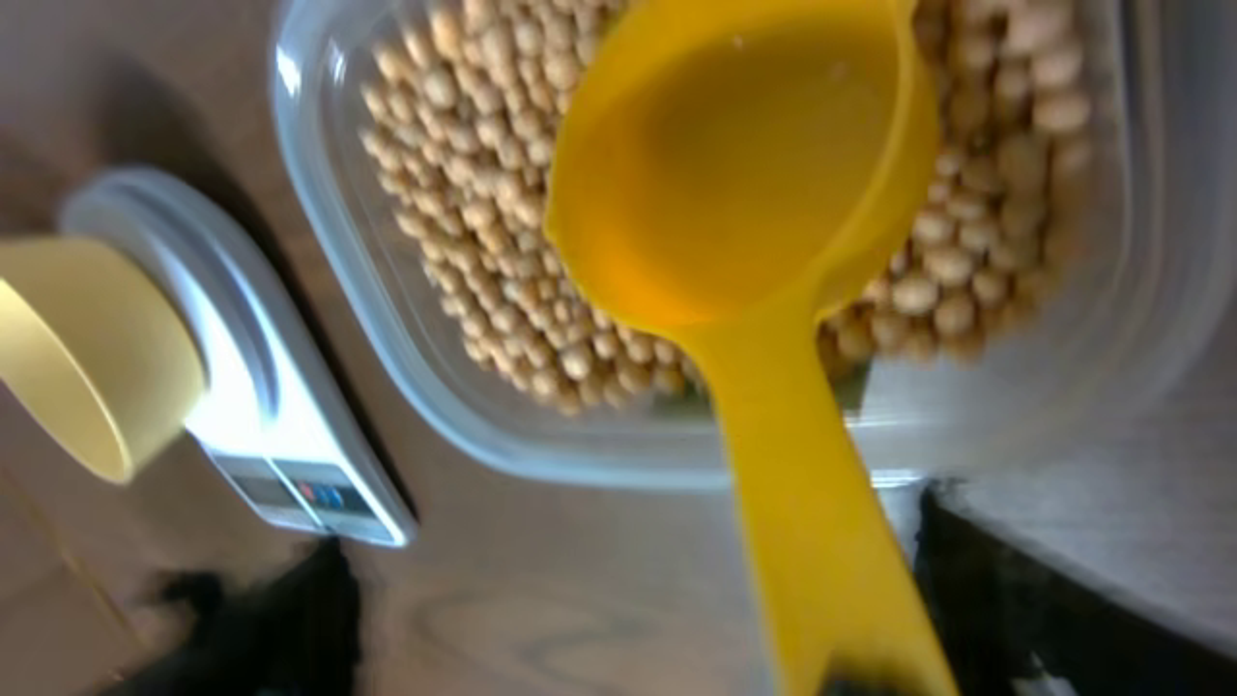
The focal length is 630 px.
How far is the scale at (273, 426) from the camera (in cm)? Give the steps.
Physical span ≈ 21.8 cm
Opposite edges: (117, 171), (349, 537)
Apparent span = √((349 - 117)² + (537 - 171)²) = 433 px
Distance from the camera = focal length · physical span / apparent span = 630 · 21.8 / 433 = 31.7 cm
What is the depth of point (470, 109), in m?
0.14
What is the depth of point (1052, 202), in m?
0.10
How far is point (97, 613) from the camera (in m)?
0.90
